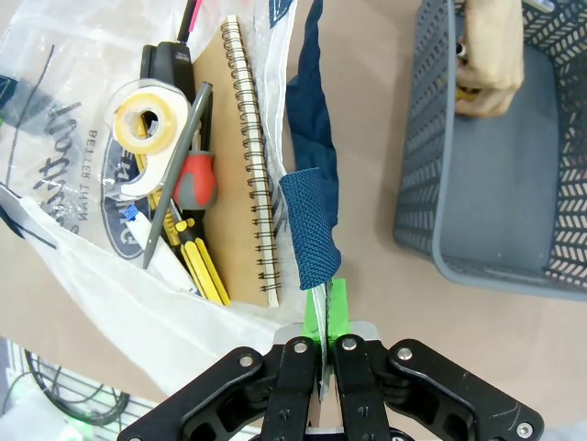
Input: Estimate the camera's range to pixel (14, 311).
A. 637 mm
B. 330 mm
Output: B.
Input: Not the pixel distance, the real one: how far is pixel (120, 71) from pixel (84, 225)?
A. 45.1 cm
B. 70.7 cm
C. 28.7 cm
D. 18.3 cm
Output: D.
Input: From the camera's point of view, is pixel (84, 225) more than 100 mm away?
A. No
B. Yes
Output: B.
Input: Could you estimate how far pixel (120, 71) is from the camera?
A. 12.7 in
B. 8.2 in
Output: A.
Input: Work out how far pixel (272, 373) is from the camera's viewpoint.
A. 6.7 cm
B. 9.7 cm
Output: B.
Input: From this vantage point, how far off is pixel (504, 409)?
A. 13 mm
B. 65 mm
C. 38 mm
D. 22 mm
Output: B.
